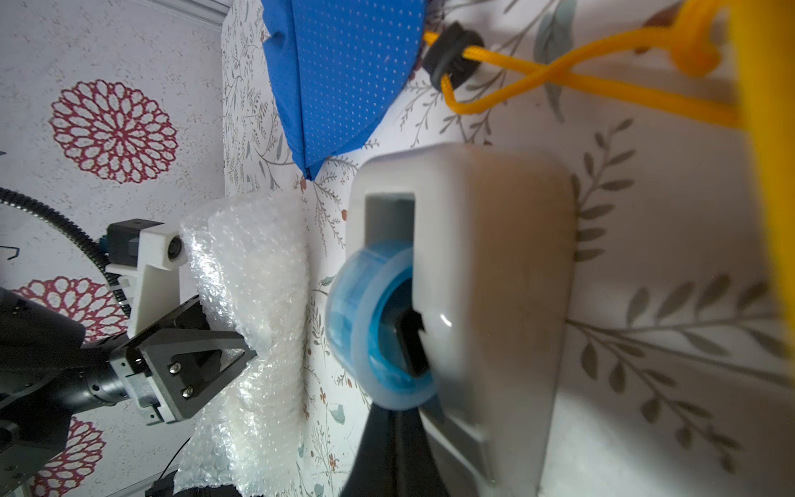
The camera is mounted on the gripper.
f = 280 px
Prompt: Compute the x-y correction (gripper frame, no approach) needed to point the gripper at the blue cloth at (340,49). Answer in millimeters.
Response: You'd move 28 millimeters left and 107 millimeters up.

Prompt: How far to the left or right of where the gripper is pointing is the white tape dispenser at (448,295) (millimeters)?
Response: It comes to 12 millimeters right.

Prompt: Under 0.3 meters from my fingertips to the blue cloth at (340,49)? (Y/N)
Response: Y.

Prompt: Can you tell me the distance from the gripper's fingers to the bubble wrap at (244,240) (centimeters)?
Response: It measures 14.7 centimeters.

